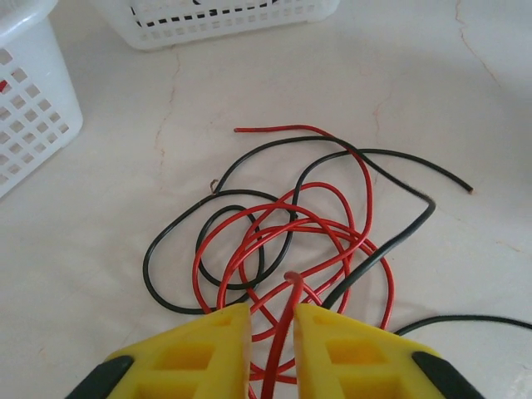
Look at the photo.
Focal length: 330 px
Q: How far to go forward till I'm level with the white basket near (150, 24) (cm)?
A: Looks like 23.9 cm.
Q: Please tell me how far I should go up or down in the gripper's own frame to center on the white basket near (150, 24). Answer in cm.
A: Move 8.6 cm up.
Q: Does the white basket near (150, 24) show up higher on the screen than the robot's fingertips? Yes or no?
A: Yes.
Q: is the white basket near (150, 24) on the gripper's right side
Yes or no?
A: no
